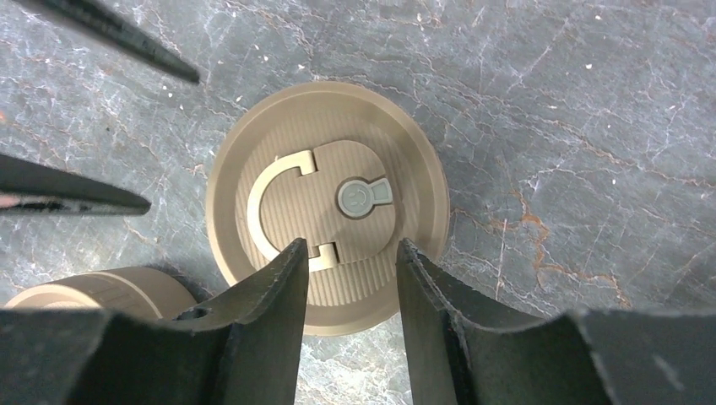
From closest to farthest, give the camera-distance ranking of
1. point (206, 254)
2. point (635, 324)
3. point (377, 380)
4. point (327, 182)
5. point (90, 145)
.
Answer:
point (635, 324) → point (327, 182) → point (377, 380) → point (206, 254) → point (90, 145)

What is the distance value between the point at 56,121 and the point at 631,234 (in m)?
0.400

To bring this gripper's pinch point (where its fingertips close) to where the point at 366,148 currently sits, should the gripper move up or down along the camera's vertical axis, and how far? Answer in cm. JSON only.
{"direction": "up", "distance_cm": 4.1}

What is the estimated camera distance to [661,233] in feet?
0.607

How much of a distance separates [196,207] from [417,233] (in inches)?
6.55

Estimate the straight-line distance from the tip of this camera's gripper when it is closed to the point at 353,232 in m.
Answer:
0.015

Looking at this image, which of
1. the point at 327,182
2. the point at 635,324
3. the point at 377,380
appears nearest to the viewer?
the point at 635,324

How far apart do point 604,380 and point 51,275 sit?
368 millimetres

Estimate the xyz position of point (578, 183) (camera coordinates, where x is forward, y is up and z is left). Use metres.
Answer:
(0.195, 0.011, -0.119)

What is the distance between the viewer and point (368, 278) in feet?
0.543

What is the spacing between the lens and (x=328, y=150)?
165mm

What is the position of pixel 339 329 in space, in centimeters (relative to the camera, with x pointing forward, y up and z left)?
(16.4, -5.7, 0.8)

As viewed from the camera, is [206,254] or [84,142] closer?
[206,254]

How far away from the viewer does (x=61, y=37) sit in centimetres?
28.5

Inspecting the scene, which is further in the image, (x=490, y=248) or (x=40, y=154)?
(x=40, y=154)

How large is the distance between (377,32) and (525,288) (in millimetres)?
173

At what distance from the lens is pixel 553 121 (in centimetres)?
19.8

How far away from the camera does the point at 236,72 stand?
9.69 inches

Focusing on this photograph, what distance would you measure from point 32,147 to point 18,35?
0.304 ft

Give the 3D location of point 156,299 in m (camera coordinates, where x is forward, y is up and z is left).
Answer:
(0.215, -0.057, 0.119)

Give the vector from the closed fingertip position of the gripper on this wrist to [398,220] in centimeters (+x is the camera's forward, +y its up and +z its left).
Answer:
(1.3, 0.9, -2.1)

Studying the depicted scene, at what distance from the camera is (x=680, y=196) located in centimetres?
18.3

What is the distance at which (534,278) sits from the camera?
0.654 ft

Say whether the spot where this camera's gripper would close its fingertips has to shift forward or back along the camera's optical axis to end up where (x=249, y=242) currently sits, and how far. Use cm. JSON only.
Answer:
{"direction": "forward", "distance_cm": 2.6}

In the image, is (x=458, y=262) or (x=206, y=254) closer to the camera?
(x=458, y=262)

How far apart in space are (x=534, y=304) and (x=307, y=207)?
0.135 metres

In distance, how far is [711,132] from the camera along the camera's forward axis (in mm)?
180
